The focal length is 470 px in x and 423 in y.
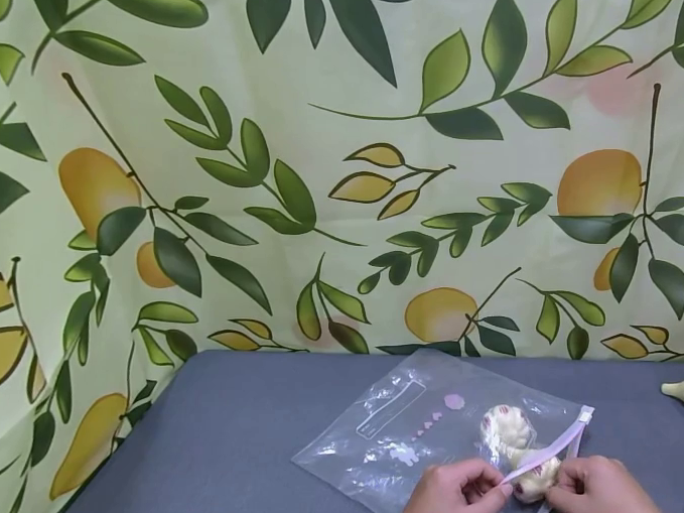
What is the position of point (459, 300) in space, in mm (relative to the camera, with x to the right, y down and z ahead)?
(171, 73, 670)

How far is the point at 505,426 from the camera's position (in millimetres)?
532

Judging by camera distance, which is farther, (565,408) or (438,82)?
(565,408)

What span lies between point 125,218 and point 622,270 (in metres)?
0.644

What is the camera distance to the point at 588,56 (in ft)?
1.417

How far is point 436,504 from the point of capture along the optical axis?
0.430 meters

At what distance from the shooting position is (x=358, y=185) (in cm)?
57.3

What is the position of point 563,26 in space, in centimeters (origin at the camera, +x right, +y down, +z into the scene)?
(21.5, -25.5, 42.4)

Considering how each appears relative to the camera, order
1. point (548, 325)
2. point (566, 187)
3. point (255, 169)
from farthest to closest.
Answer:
1. point (548, 325)
2. point (255, 169)
3. point (566, 187)

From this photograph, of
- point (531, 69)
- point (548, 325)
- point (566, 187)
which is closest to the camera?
point (531, 69)

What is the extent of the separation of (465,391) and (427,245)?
0.790ft

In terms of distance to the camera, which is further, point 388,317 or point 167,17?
point 388,317

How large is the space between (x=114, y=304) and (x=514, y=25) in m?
0.529

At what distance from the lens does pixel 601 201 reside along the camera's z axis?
1.671 feet

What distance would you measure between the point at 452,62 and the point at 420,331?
0.431 m

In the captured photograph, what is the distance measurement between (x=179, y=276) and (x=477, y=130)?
0.468m

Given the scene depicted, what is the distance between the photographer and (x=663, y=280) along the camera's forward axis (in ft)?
1.886

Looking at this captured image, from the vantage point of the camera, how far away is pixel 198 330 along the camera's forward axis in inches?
31.27

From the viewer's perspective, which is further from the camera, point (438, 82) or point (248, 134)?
point (248, 134)

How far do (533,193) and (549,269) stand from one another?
12.9 centimetres

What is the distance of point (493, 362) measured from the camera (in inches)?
27.54

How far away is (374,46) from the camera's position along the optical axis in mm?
472

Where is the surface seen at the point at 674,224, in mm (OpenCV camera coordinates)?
(431, -47, 530)
